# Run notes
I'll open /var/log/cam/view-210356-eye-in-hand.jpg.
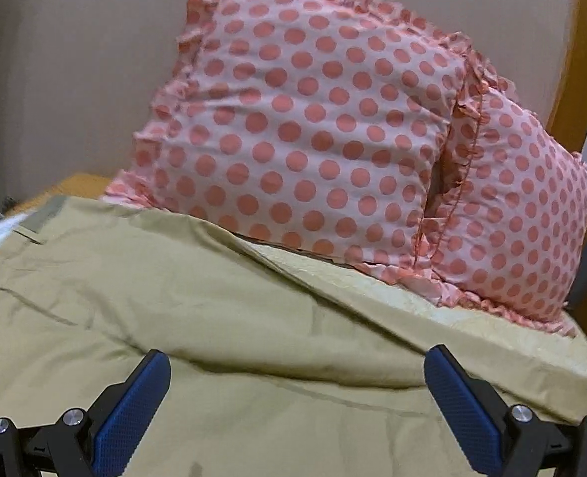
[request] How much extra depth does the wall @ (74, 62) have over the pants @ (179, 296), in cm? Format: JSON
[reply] {"estimate_cm": 14.5}
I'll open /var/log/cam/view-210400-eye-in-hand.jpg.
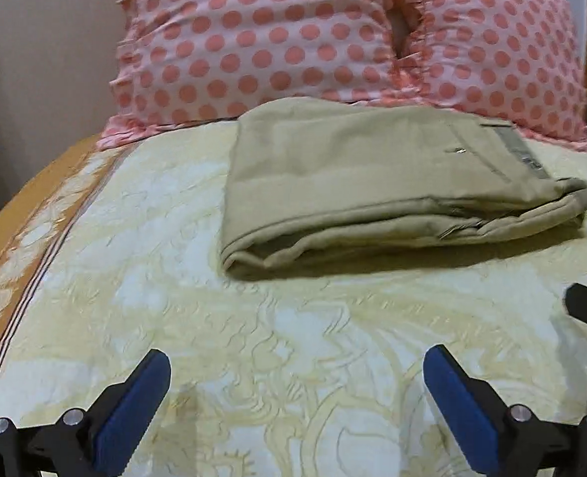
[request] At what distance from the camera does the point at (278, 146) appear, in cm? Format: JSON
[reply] {"estimate_cm": 25.6}
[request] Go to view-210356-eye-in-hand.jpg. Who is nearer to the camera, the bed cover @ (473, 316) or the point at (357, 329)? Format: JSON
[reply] {"estimate": "point at (357, 329)"}
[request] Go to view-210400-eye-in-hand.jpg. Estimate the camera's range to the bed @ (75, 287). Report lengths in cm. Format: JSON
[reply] {"estimate_cm": 16.9}
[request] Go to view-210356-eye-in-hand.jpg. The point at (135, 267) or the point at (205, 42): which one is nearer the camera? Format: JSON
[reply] {"estimate": "point at (135, 267)"}
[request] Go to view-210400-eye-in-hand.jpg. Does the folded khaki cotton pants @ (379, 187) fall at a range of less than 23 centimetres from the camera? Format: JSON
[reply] {"estimate": true}
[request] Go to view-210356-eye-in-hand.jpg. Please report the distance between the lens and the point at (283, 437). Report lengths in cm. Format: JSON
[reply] {"estimate_cm": 17.9}
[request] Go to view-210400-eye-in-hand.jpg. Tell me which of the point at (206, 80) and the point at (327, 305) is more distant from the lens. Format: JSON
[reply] {"estimate": "point at (206, 80)"}
